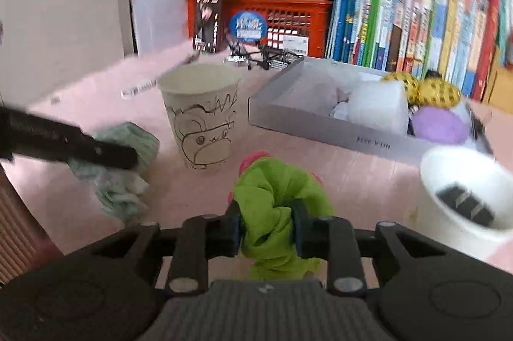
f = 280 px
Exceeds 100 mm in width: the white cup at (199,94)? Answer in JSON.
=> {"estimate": false}
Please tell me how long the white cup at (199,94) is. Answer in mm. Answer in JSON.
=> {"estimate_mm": 102}
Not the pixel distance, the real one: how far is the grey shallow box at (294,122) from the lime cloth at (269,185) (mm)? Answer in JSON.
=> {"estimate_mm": 196}
